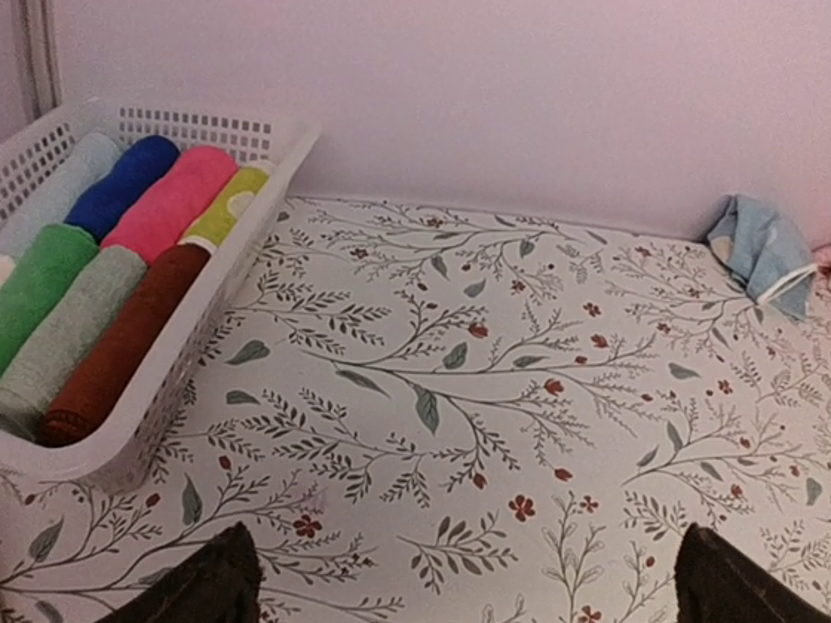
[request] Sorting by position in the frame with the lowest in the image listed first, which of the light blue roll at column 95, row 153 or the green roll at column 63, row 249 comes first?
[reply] The green roll
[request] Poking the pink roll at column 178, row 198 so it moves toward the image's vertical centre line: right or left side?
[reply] Left
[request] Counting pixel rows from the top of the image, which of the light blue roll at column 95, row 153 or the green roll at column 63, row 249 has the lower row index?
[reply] The light blue roll
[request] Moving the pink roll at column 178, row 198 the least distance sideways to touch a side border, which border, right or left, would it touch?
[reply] Left
